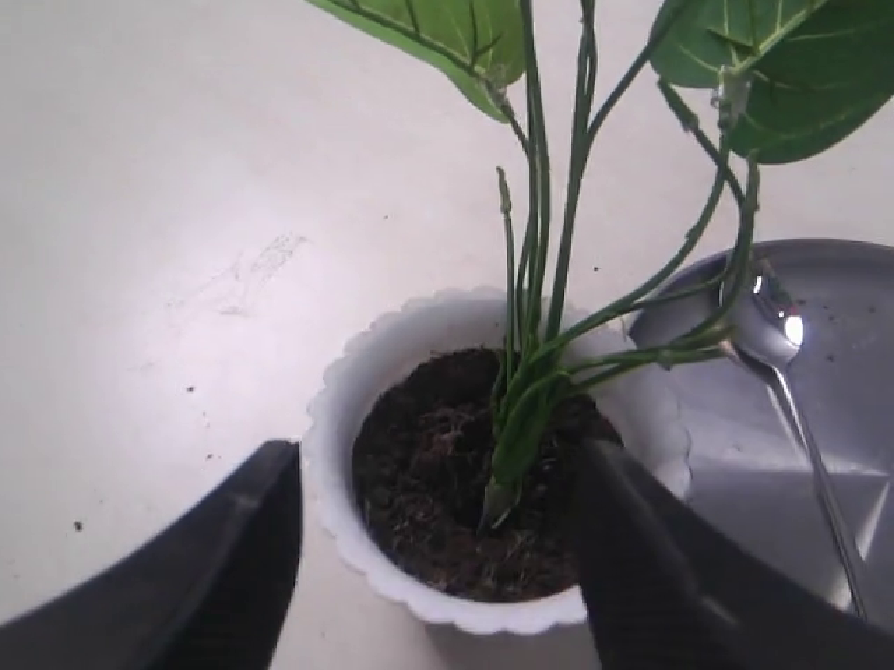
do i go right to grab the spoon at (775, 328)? yes
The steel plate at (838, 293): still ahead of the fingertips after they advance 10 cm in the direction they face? yes
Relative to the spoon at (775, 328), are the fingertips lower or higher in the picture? lower
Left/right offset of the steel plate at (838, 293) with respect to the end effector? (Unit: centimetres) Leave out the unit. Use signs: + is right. 20.7
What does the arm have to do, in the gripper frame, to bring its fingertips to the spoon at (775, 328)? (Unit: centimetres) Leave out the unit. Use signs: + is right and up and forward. (16.8, -6.0, 21.8)
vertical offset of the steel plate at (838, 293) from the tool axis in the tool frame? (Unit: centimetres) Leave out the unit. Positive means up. -4.8
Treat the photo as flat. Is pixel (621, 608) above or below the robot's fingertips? below
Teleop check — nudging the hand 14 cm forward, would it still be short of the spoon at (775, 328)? yes
